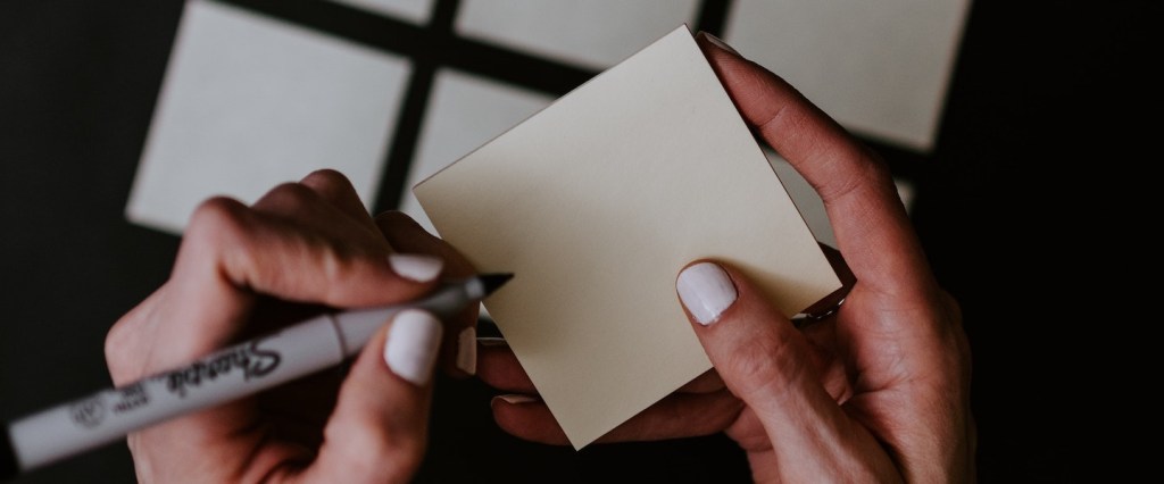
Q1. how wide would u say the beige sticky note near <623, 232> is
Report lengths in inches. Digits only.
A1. 3.2

